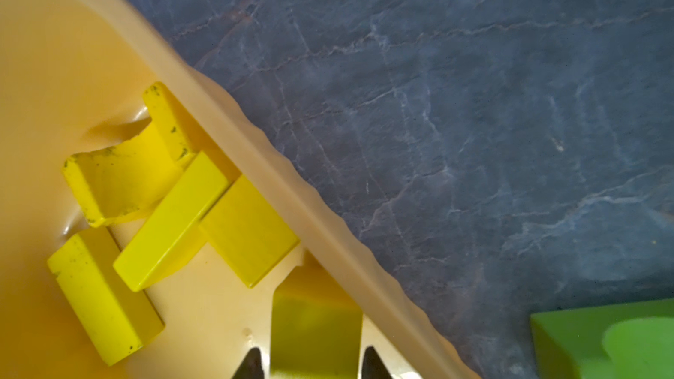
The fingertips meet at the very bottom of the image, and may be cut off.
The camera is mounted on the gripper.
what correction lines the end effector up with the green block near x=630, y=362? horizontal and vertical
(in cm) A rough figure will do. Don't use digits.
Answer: eleven centimetres right, then zero centimetres up
